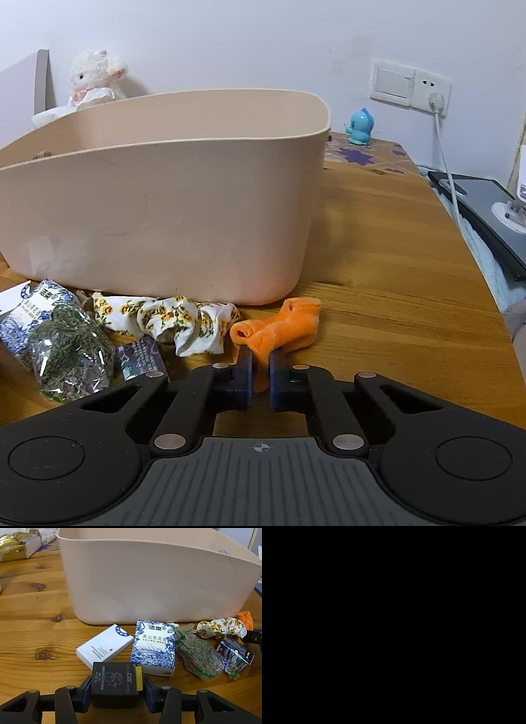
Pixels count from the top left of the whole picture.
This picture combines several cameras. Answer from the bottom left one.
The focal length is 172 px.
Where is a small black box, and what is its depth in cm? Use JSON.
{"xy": [116, 684], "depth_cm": 13.0}
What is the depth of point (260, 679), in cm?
17.7
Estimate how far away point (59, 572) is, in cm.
32.2
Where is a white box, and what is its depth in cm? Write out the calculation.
Pixel: (104, 645)
Opposite edges: (82, 662), (127, 632)
Span in the image = sqrt((127 - 82)^2 + (662 - 632)^2) = 54 px
True span ≈ 6.1 cm
Depth = focal length * true span / span in the image = 172 * 6.1 / 54 = 19.4 cm
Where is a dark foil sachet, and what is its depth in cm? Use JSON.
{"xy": [235, 656], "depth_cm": 17.8}
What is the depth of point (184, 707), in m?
0.09
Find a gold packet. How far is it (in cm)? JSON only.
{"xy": [7, 547], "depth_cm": 35.0}
